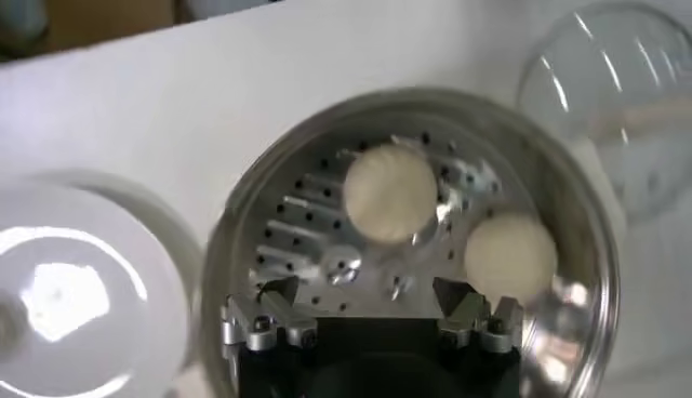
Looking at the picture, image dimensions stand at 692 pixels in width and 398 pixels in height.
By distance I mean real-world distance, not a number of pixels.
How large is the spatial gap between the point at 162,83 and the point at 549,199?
1.397 ft

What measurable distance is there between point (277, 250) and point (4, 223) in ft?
1.15

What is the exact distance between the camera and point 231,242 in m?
0.27

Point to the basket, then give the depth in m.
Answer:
[410, 249], 0.307 m

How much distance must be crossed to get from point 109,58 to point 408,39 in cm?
35.3

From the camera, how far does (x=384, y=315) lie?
31.1 centimetres

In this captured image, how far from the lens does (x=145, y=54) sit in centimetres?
40.8

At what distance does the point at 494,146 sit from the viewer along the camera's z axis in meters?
0.30

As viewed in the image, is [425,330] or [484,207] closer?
[425,330]

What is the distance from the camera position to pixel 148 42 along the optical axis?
0.41m

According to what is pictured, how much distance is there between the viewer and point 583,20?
1.509 feet

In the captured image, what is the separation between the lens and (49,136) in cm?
40.4

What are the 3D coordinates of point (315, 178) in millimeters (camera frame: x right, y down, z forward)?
(-29, -18, 292)

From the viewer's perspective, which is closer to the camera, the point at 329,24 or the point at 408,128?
the point at 408,128

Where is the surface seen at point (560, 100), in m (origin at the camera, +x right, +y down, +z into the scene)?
(0.278, -0.133, 0.464)

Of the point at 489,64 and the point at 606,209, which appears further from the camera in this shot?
the point at 489,64

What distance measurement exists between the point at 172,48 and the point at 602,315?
0.50m

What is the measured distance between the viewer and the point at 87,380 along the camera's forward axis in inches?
17.00
